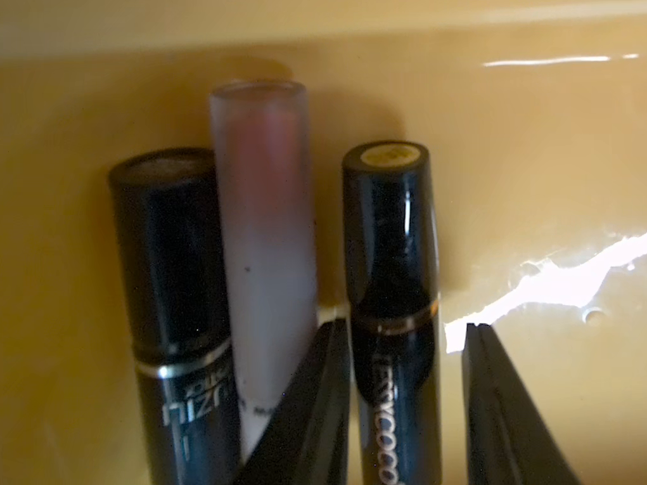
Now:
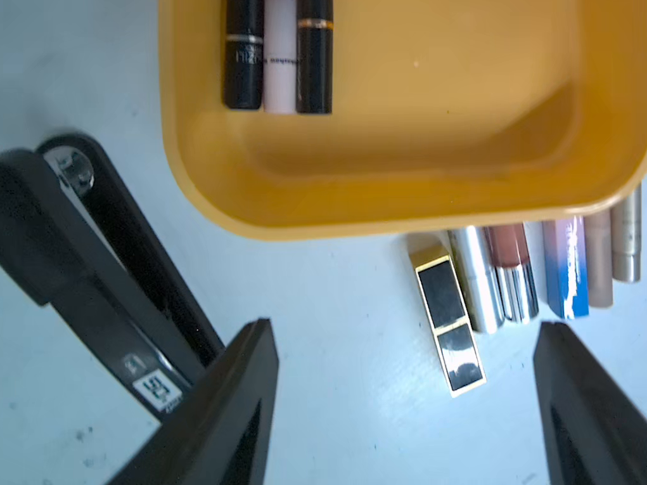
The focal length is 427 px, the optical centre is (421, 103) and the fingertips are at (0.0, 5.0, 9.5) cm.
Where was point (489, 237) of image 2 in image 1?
out of view
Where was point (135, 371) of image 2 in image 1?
out of view
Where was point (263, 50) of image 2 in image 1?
[235, 375]
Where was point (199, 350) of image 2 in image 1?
out of view
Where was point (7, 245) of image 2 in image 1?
out of view
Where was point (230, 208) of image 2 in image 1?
out of view
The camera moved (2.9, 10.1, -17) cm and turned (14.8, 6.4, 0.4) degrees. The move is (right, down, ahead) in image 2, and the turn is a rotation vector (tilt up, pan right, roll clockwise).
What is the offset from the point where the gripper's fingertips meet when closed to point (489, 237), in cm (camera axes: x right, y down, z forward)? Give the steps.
Match in image 1: out of view, so can't triangulate
Estimated depth ~ 26.2 cm
Right of the camera ~ 4.2 cm
Down from the camera ~ 7.7 cm
Offset = (right, down, depth) - fingertips = (4.2, 7.7, 26.2) - (0.0, 5.0, 9.5) = (4.2, 2.7, 16.7) cm
Between the fingers? no
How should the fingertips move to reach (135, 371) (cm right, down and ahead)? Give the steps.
Match in image 1: out of view, so can't triangulate
Estimated depth ~ 20.5 cm
Right of the camera ~ -13.7 cm
Down from the camera ~ 12.1 cm
Offset = (right, down, depth) - fingertips = (-13.7, 12.1, 20.5) - (0.0, 5.0, 9.5) = (-13.7, 7.1, 11.0) cm
Between the fingers? no
